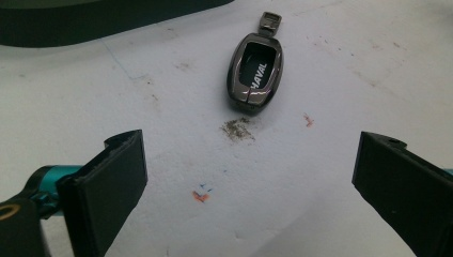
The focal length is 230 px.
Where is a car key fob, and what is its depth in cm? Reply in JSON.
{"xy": [255, 70], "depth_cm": 18.5}
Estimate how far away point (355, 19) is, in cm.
29.6
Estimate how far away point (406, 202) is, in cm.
7.1
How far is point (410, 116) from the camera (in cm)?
19.9
